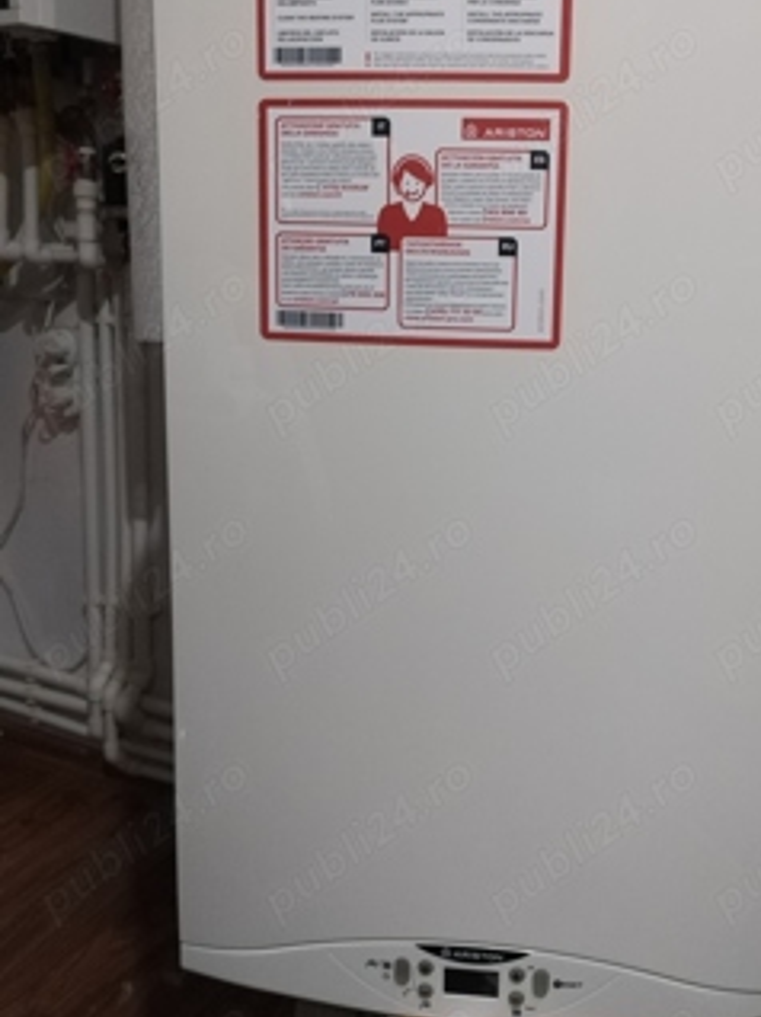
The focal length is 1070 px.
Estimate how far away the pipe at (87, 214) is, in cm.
183.0
